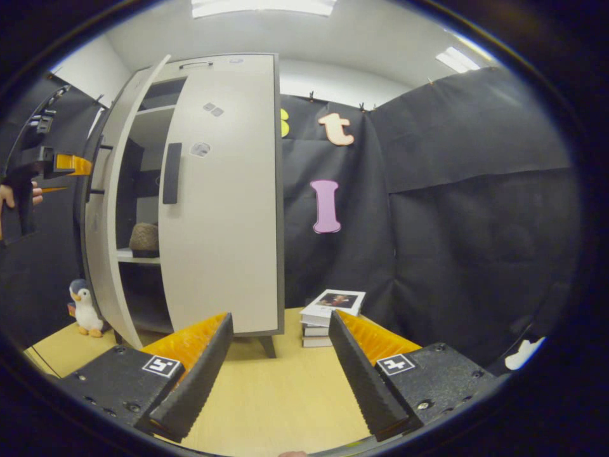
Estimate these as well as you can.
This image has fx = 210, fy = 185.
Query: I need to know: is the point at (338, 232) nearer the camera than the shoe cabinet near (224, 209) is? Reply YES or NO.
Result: NO
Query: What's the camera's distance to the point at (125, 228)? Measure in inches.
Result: 19.3 in
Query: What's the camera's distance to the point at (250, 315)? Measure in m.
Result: 0.399 m
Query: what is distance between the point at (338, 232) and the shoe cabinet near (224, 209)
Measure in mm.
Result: 751 mm
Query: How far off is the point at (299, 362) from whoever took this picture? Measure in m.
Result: 0.413 m
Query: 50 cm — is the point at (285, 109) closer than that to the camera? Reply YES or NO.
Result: NO
